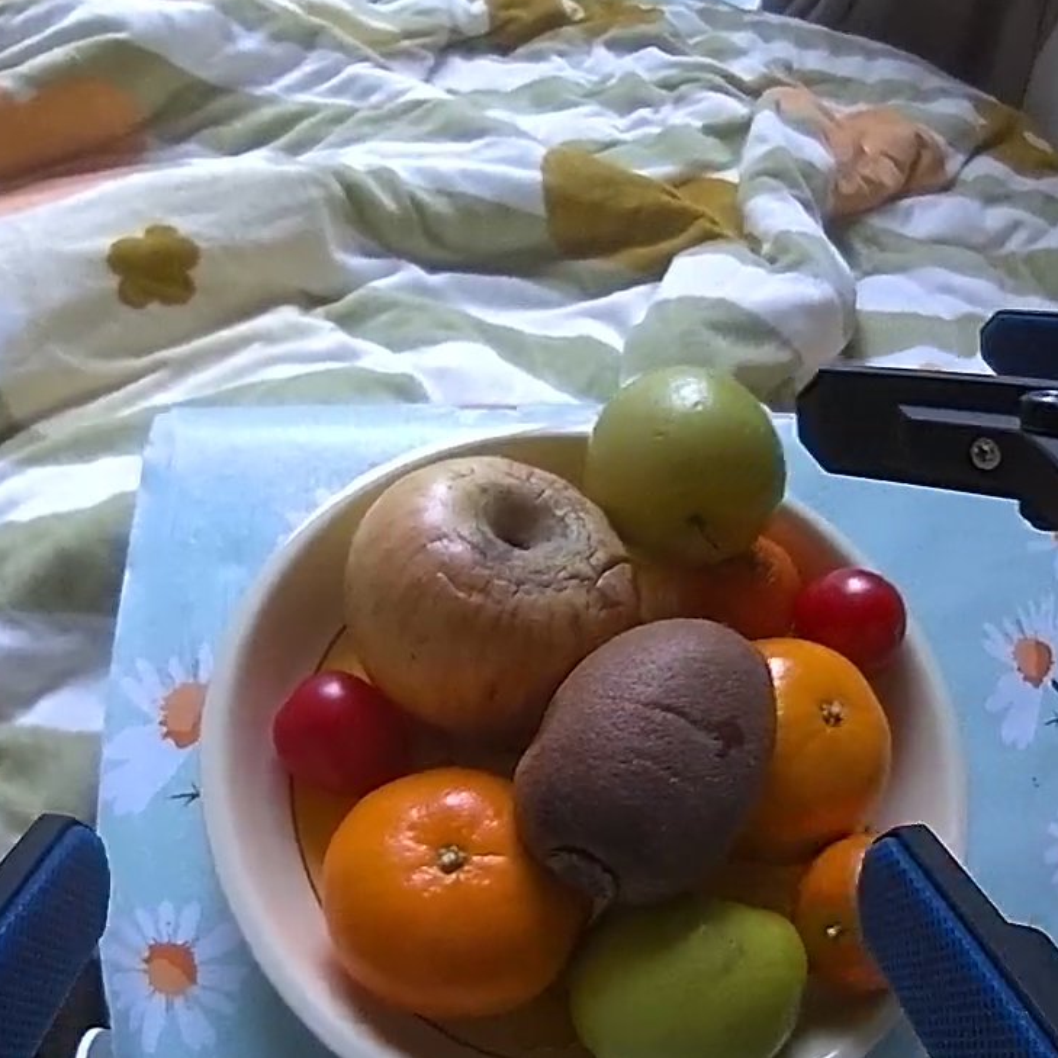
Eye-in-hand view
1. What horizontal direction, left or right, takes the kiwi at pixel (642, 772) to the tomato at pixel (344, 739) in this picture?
left
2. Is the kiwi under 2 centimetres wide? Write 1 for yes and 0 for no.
0
